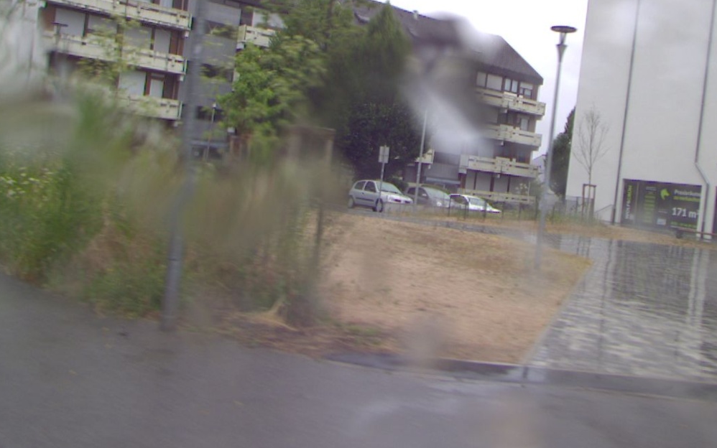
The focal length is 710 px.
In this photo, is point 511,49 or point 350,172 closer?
point 350,172

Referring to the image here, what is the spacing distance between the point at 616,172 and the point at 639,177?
5.23 feet

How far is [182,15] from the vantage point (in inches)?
1737

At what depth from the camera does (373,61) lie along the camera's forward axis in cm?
4351

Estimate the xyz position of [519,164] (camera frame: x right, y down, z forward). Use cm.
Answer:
(1414, -500, 6102)

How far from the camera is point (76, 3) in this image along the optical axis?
40.9 meters

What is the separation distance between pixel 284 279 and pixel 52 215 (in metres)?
2.16

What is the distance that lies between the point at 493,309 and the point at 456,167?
5049cm

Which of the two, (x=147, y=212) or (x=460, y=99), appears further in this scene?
(x=460, y=99)

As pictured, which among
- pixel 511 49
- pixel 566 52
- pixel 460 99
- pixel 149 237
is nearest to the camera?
pixel 149 237

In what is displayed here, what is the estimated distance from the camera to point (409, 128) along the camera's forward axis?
4413cm

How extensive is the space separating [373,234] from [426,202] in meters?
12.0

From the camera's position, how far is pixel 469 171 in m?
59.2

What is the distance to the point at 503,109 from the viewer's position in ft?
196

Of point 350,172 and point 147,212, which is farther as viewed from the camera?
point 350,172

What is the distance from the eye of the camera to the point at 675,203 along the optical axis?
33379mm

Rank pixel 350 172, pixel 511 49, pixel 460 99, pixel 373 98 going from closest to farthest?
pixel 373 98, pixel 350 172, pixel 460 99, pixel 511 49

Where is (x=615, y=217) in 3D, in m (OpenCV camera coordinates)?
(13.39, -0.32, 36.27)

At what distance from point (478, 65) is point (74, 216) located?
54.5 m

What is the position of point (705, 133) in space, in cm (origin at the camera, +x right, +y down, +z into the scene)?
(1614, -404, 3188)

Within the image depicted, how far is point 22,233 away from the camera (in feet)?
22.8

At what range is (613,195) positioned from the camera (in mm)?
36629

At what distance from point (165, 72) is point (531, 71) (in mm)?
33568
